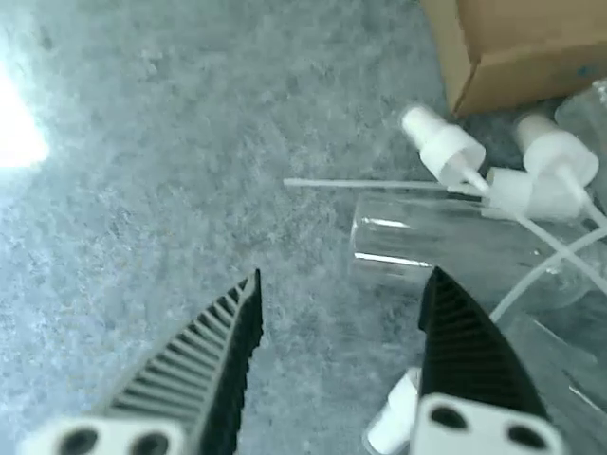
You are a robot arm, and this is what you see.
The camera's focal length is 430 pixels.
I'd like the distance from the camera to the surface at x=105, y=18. 10.0in
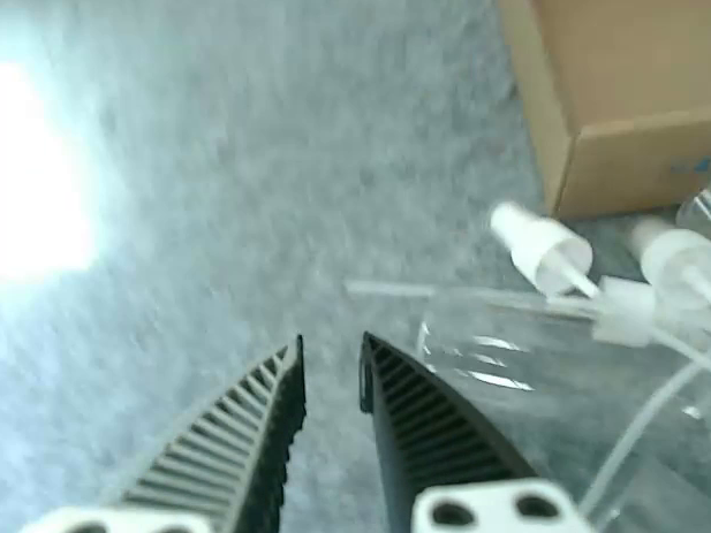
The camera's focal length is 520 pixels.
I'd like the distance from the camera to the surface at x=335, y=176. 8.6in
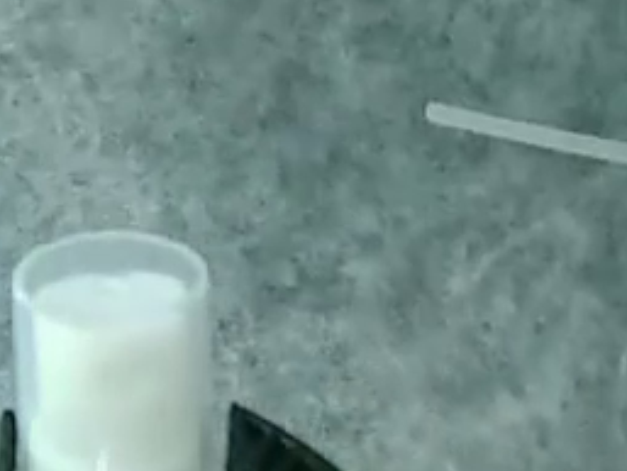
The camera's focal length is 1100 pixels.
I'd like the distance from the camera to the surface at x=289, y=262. 7.1in
